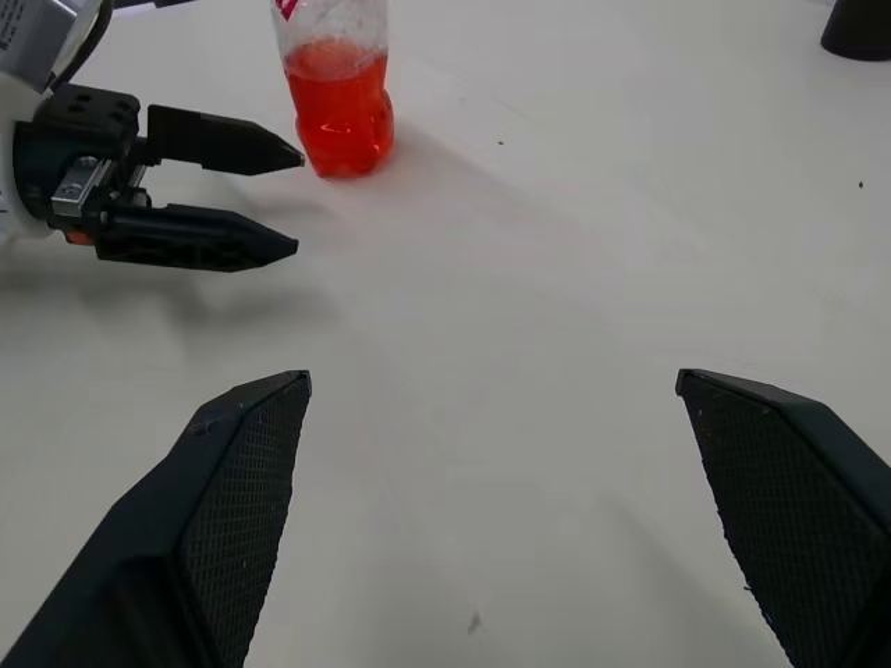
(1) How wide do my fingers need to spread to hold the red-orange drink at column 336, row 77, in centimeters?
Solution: Roughly 5.6 cm
